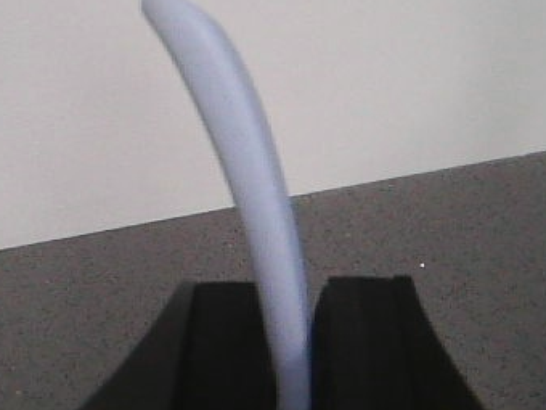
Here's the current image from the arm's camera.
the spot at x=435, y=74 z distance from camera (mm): 677
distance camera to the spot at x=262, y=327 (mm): 101
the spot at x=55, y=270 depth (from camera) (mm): 655
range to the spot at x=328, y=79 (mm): 658
